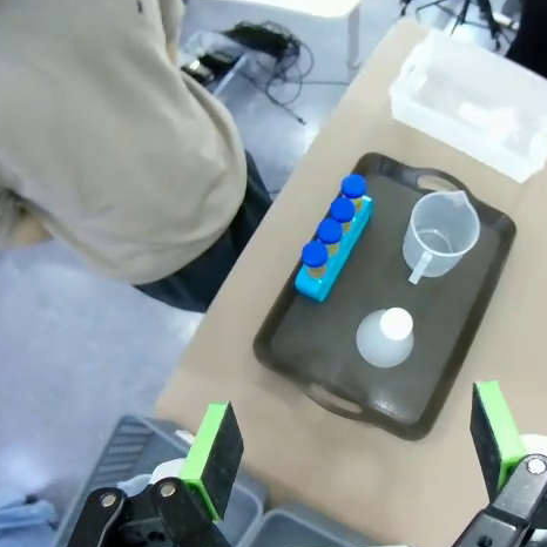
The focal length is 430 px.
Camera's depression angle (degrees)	71
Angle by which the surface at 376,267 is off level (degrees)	1
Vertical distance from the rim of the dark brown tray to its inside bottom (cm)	2.5
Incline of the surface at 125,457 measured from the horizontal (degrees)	87
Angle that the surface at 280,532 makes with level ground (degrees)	2
